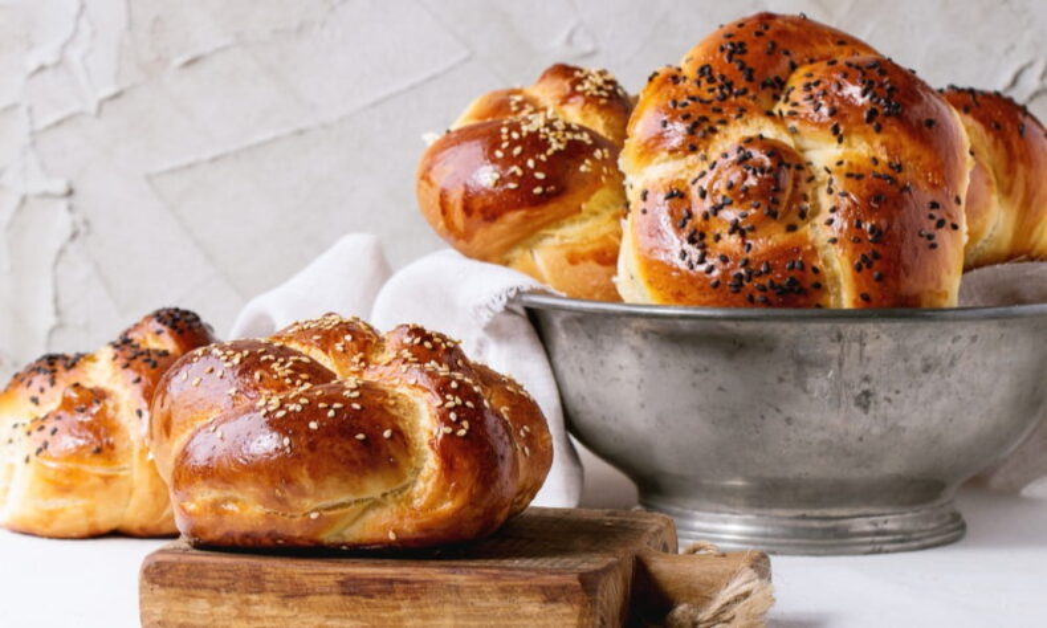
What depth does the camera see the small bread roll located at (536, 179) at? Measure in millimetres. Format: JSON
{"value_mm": 743}
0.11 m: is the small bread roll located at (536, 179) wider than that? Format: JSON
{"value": false}
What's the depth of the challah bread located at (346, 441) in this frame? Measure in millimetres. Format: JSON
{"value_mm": 565}
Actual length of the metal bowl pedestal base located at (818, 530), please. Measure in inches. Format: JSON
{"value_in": 4.5}
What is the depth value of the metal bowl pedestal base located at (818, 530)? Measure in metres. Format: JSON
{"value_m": 0.680}
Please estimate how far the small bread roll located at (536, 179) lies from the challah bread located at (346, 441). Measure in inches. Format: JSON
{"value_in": 8.1}
